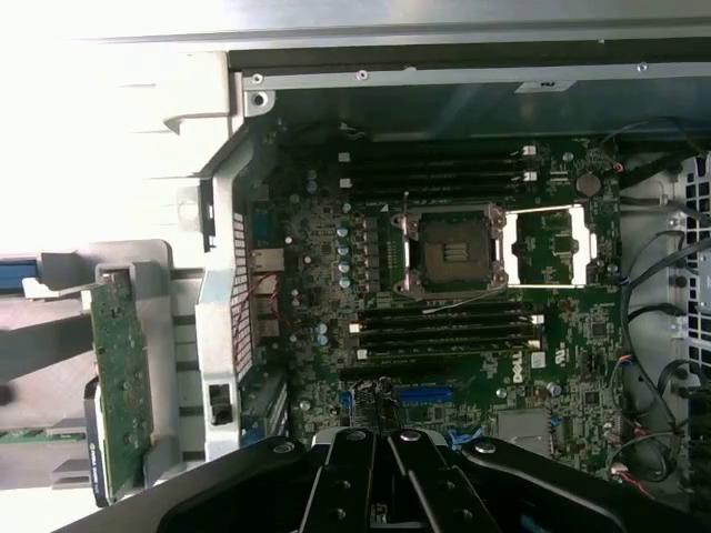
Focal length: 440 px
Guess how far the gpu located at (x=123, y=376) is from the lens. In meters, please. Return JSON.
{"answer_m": 0.319}
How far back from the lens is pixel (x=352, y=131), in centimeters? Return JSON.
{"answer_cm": 32.3}
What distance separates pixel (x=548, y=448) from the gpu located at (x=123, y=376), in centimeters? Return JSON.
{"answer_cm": 34.3}
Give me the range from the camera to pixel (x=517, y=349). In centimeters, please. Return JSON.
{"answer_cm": 35.6}
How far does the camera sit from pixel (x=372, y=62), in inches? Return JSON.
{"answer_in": 8.2}
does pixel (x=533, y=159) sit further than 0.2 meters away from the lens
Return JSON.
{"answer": true}
